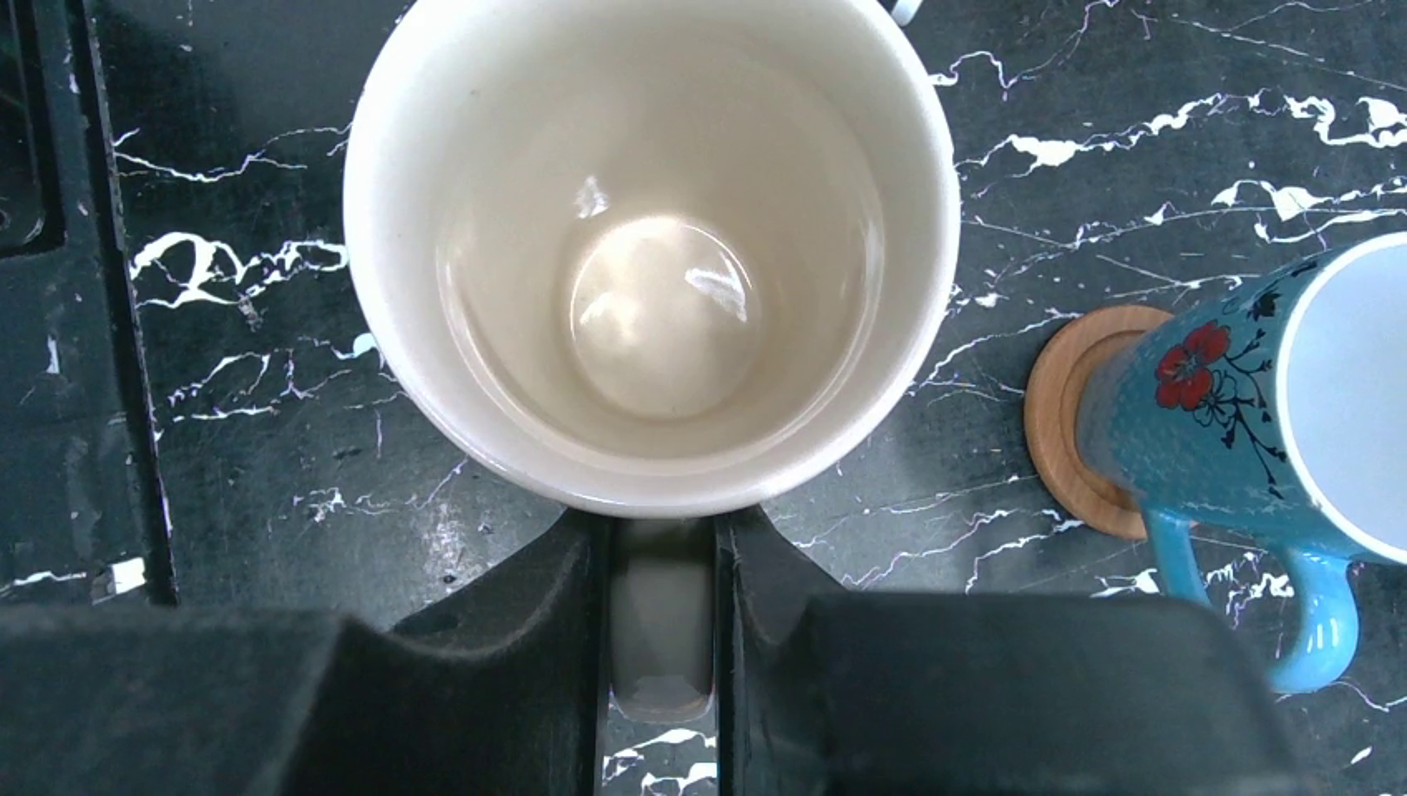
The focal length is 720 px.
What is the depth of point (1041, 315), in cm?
28.0
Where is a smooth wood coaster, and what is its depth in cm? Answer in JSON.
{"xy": [1062, 415], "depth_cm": 26.9}
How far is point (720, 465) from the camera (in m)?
0.112
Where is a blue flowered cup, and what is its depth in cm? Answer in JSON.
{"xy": [1276, 398], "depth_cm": 16.7}
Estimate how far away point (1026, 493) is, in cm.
27.2
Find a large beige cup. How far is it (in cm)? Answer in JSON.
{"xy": [654, 249], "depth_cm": 15.4}
